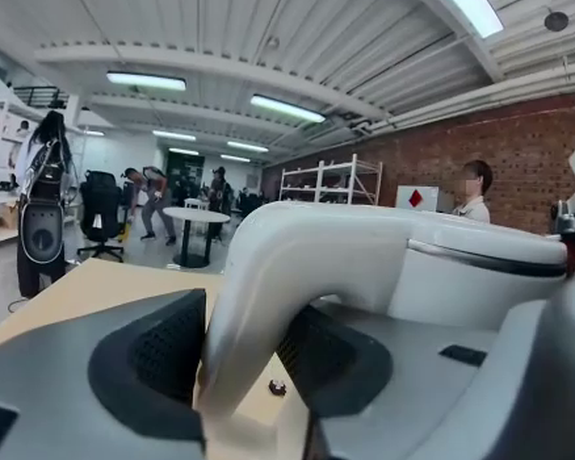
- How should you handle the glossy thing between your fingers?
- Firm, even grip; avoid scratching it.
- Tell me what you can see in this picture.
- A gripper's dark-padded fingers are around a glossy white curved object above a light tabletop, in a large workshop-like room with a brick wall, white shelving, a round table, an office chair and several people.
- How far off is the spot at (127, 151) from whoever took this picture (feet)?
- 12.1 feet or so.
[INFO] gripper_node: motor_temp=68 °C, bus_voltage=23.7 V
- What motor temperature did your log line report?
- The log line reported a motor temperature of 68 °C.
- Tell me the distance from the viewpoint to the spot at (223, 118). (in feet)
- The camera is 11.8 feet from the spot at (223, 118).
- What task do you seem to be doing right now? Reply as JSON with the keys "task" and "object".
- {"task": "gripping or handling an object over a table", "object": "smooth white curved item"}
